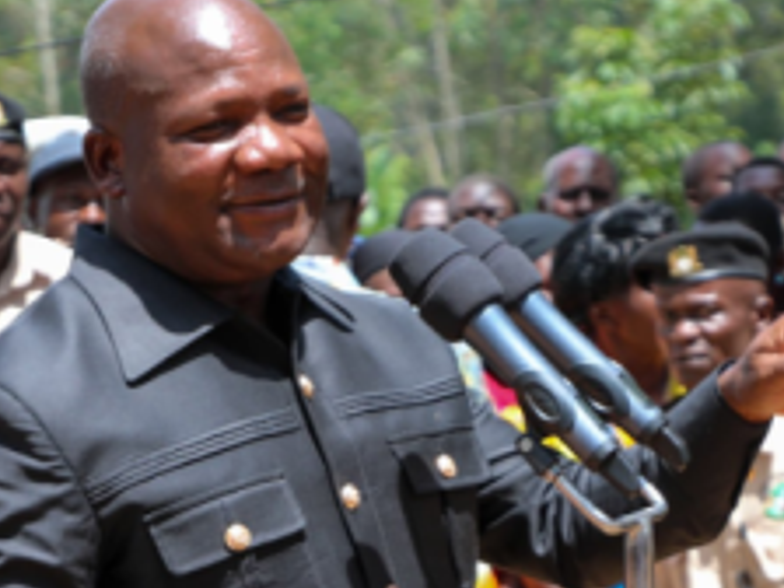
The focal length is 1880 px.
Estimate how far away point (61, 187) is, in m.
5.73
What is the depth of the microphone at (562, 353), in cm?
226.6
